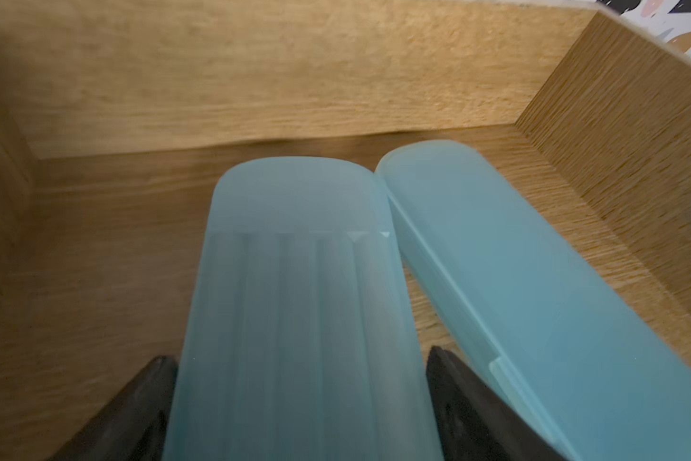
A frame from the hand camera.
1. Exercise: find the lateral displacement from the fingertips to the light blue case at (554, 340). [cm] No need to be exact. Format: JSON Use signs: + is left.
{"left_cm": -9}
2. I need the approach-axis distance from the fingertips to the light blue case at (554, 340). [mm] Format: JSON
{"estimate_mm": 14}
